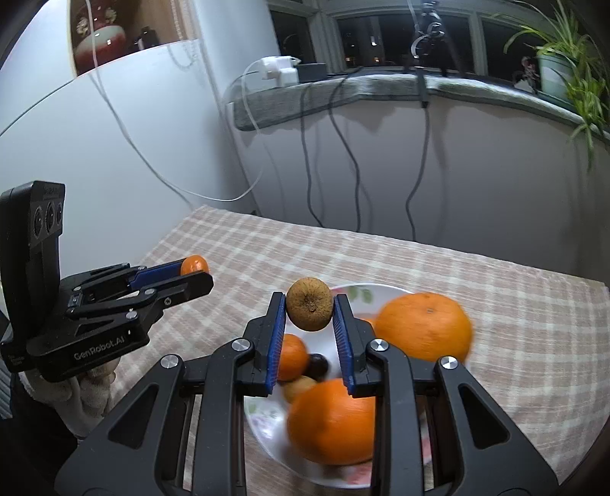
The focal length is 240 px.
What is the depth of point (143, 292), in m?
0.117
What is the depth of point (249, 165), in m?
0.587
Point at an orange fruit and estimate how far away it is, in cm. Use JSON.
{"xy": [331, 426], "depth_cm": 10.2}
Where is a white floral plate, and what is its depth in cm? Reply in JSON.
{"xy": [265, 414], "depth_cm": 14.6}
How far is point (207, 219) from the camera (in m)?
0.443
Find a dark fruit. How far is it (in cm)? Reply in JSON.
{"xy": [316, 369], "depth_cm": 17.4}
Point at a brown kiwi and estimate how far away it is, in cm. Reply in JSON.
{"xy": [310, 297], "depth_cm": 11.0}
